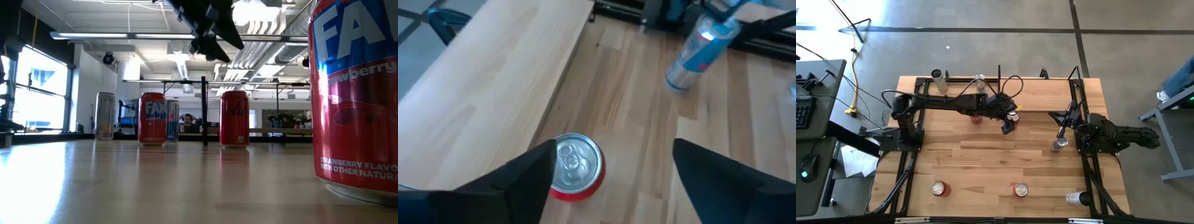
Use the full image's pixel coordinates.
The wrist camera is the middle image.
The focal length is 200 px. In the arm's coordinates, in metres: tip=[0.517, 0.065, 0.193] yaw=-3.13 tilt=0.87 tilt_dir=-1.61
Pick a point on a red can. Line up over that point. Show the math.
Red can: pixel (573, 167)
Where the gripper would land: (598, 198)
Gap right in the picture ≈ -0.028 m
Gap up in the picture ≈ 0.009 m
Picture right, in the arm's axes = (cos(yaw), sin(yaw)) = (cos(-3.13), sin(-3.13)) = (-1.000, -0.012)
Picture up, in the arm's axes = (-sin(yaw), cos(yaw)) = (0.012, -1.000)
Move = gap right · picture right + gap up · picture up = -0.028 · (-1.000, -0.012) + 0.009 · (0.012, -1.000) = (0.028, -0.009) m
Target = tip + move = (0.517, 0.065) + (0.028, -0.009) = (0.545, 0.056) m
Distance to move = √(0.028² + (-0.009)²) = 0.029 m
Lined up before moving (within 0.02 m)? 0.029 ≥ 0.02, so no
